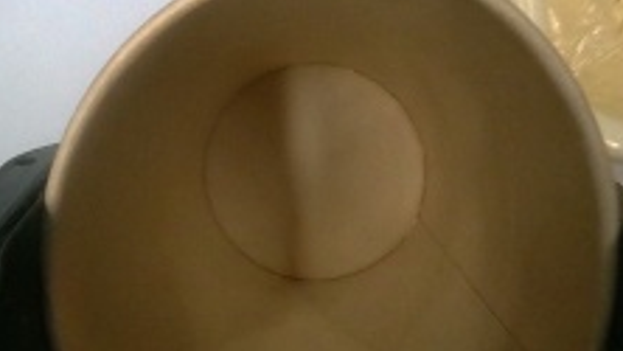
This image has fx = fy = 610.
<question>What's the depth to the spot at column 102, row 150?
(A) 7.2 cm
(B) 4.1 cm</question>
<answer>A</answer>
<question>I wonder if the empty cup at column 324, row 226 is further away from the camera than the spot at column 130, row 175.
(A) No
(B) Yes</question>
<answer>B</answer>
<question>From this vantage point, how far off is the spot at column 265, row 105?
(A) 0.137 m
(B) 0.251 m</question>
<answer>A</answer>
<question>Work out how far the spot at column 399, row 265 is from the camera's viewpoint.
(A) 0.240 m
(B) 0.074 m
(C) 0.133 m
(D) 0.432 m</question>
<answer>C</answer>
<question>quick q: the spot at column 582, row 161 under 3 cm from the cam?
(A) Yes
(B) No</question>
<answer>B</answer>
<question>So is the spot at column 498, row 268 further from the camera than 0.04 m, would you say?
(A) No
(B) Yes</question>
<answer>B</answer>
